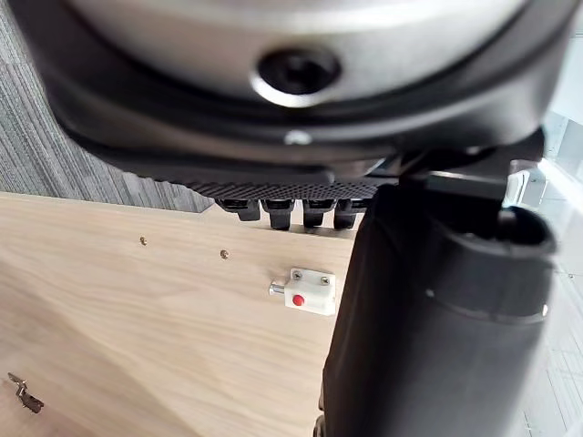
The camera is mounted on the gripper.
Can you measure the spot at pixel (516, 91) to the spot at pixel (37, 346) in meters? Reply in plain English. My estimate is 0.648m.
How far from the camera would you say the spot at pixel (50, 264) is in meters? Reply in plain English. The spot at pixel (50, 264) sits about 0.317m away.
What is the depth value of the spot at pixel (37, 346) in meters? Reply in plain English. Depth: 0.440m.
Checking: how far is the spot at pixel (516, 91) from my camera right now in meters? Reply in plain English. It's roughly 0.043m from the lens.
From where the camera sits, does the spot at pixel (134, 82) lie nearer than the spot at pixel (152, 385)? Yes
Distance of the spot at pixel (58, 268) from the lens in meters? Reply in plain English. 0.313m, roughly.
